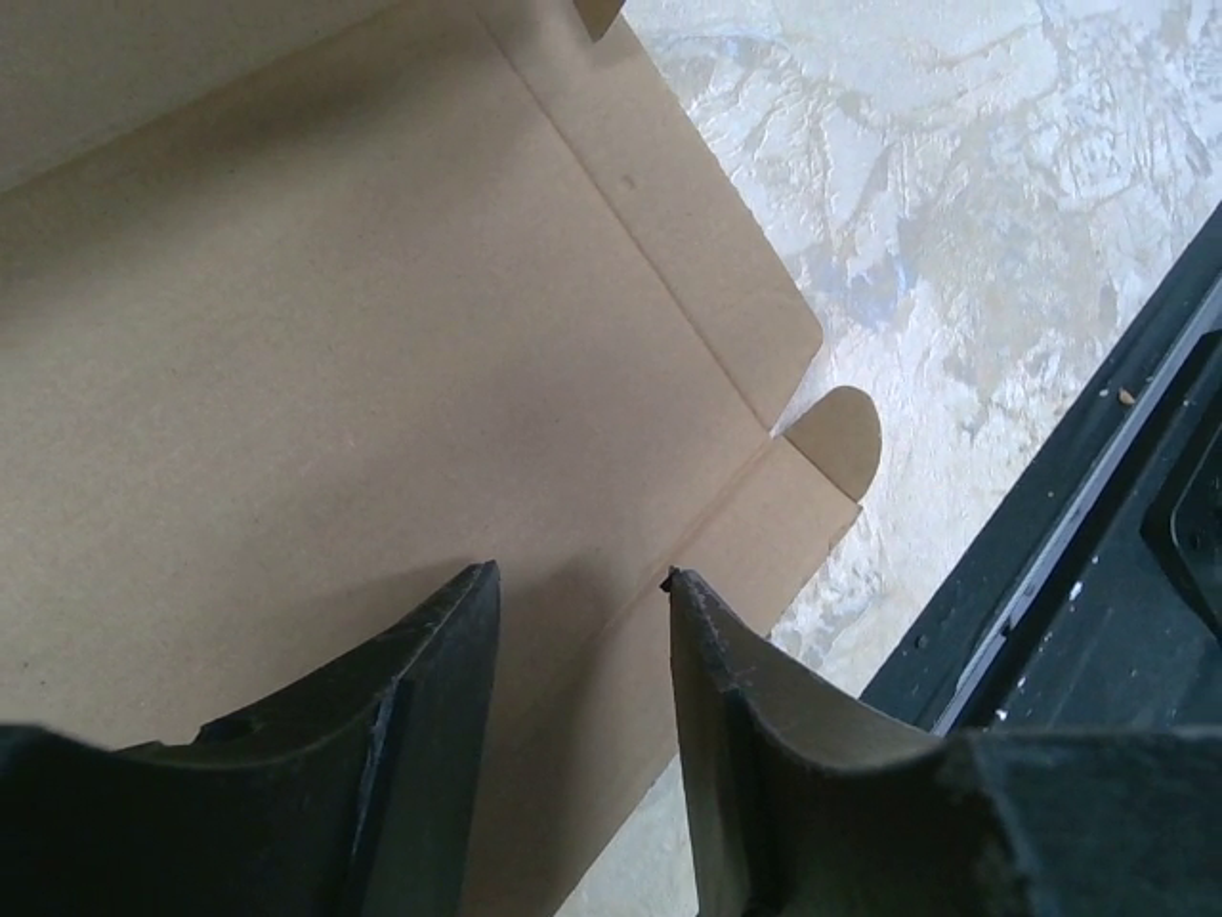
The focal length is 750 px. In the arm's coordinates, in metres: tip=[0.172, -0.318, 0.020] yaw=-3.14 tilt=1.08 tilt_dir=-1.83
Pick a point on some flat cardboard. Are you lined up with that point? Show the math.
Flat cardboard: pixel (344, 325)
Going straight down, the gripper lands at: (554, 588)
Offset right in the image ≈ -0.047 m
Offset up in the image ≈ 0.051 m
Image right, in the arm's axes = (cos(yaw), sin(yaw)) = (cos(-3.14), sin(-3.14)) = (-1.000, -0.002)
Image up, in the arm's axes = (-sin(yaw), cos(yaw)) = (0.002, -1.000)
Move = offset right × image right + offset up × image up = -0.047 × (-1.000, -0.002) + 0.051 × (0.002, -1.000) = (0.047, -0.051) m
Goal = tip + move = (0.172, -0.318) + (0.047, -0.051) = (0.219, -0.369) m
Distance to move = √(0.047² + (-0.051)²) = 0.069 m
Lined up (within 0.02 m)? 0.069 ≥ 0.02, so no
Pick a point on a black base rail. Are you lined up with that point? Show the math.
Black base rail: pixel (1108, 554)
Going straight down, the gripper lands at: (554, 588)
Offset right in the image ≈ 0.209 m
Offset up in the image ≈ 0.014 m
Image right, in the arm's axes = (cos(yaw), sin(yaw)) = (cos(-3.14), sin(-3.14)) = (-1.000, -0.002)
Image up, in the arm's axes = (-sin(yaw), cos(yaw)) = (0.002, -1.000)
Move = offset right × image right + offset up × image up = 0.209 × (-1.000, -0.002) + 0.014 × (0.002, -1.000) = (-0.209, -0.014) m
Goal = tip + move = (0.172, -0.318) + (-0.209, -0.014) = (-0.037, -0.332) m
Distance to move = √((-0.209)² + (-0.014)²) = 0.209 m
Lined up (within 0.02 m)? 0.209 ≥ 0.02, so no
